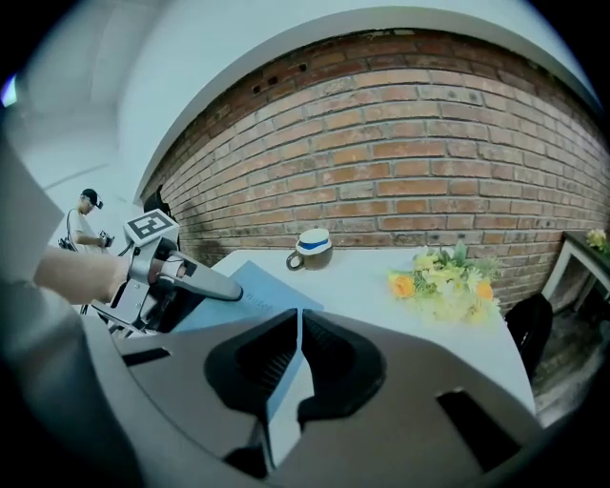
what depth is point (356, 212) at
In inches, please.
Approximately 18.8 in.
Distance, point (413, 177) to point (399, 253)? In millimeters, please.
Approximately 238 mm.
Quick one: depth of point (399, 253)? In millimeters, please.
Approximately 354 mm.
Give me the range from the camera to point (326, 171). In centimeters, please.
Approximately 45.5 cm.
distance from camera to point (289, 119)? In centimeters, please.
Approximately 41.7 cm.
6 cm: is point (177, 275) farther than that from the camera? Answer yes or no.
Yes.
